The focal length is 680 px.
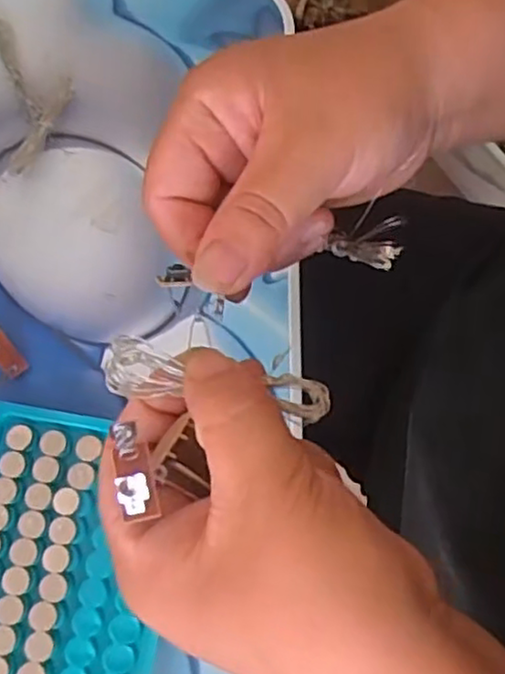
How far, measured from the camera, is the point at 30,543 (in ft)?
0.949

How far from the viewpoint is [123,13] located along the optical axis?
1.265ft

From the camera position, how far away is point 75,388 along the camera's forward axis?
0.318m

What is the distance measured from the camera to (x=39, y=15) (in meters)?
0.381

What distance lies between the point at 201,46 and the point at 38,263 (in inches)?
6.05

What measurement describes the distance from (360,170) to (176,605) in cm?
13.8

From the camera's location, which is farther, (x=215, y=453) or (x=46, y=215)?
(x=46, y=215)

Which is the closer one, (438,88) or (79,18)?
(438,88)

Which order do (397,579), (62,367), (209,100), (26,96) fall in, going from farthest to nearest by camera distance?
(26,96) > (62,367) > (209,100) > (397,579)

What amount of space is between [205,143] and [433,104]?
0.258 ft

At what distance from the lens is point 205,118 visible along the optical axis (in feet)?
0.700

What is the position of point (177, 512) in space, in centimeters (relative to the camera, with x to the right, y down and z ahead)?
(-2.1, 4.9, 18.9)

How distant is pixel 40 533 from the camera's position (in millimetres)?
290

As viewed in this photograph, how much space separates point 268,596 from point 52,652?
156mm

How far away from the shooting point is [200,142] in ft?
0.705

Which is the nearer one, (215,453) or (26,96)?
(215,453)

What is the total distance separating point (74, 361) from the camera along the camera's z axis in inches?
12.70

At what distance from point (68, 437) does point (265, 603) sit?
162 millimetres

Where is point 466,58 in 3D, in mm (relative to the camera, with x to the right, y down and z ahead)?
(70, -91, 224)

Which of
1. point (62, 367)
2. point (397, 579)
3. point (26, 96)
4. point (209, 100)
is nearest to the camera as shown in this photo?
point (397, 579)

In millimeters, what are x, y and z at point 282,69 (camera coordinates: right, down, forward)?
(9, -82, 209)

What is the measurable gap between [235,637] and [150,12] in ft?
1.110

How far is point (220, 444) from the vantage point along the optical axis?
17.8cm
